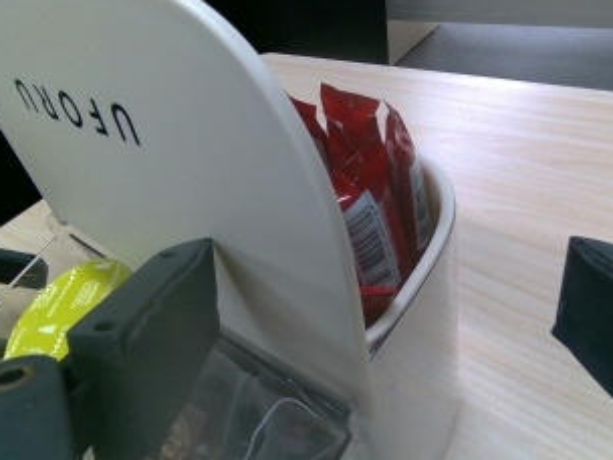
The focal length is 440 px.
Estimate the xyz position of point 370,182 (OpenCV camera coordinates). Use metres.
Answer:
(0.017, -0.012, 0.114)

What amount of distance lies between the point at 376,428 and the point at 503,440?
4.70 inches

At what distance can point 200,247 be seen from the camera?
87 mm

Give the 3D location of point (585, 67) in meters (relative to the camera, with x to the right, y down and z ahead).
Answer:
(0.916, -0.534, 1.351)

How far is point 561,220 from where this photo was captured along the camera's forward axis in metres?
0.272

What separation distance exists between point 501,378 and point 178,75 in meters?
0.209

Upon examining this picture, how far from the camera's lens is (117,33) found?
0.085 meters

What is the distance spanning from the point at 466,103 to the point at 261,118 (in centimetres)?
37.8

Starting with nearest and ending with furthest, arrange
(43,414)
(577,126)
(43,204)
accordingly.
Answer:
(43,414), (577,126), (43,204)

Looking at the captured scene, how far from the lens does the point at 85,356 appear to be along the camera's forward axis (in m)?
0.064

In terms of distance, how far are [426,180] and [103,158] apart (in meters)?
0.091

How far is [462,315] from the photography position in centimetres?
24.6

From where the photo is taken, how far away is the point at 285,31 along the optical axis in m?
1.044

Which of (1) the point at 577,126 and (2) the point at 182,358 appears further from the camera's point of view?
(1) the point at 577,126

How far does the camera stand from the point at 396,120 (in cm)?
12.5

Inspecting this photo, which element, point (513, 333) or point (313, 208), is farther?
point (513, 333)

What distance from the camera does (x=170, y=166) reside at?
0.099 meters

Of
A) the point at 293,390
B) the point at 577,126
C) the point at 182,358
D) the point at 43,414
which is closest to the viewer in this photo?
the point at 43,414

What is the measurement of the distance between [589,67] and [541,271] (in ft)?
4.777

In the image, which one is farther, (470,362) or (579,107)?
(579,107)

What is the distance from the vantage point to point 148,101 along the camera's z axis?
90 mm

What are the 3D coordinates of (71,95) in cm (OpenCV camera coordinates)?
(-5.7, -3.3, 11.3)

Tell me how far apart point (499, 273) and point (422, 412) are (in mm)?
142
